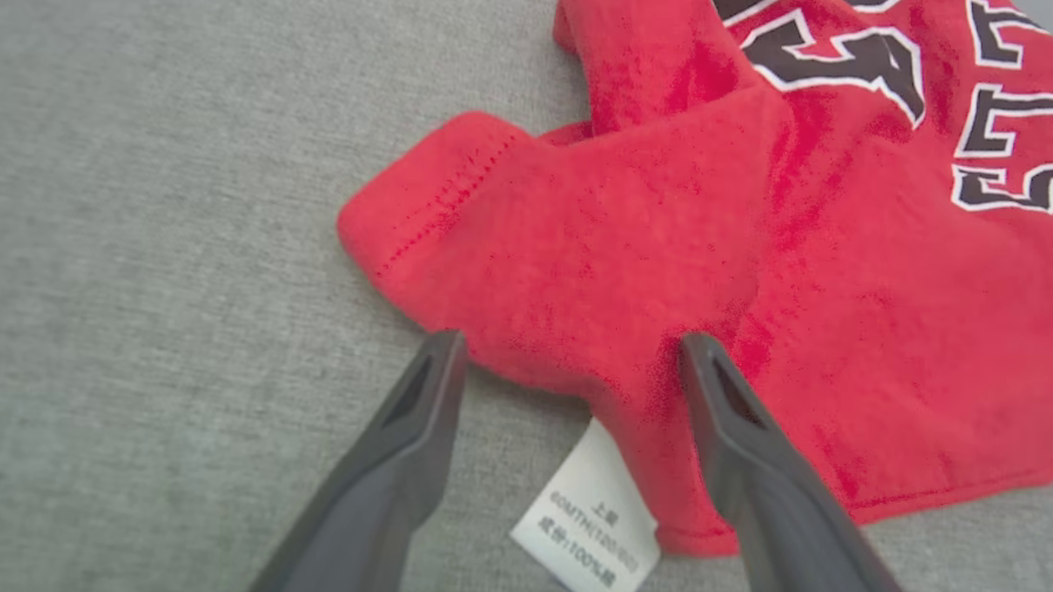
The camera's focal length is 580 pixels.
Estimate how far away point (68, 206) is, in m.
0.124
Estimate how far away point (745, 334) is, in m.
0.143
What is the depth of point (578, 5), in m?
0.161
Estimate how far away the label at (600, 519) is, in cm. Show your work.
Actual size ≈ 2.8 cm
Endpoints: (548, 481), (658, 561)
Apparent size = √((658 - 548)² + (561 - 481)²) = 136 px
Distance = focal length × actual size / apparent size = 580 × 2.8 / 136 = 11.9 cm
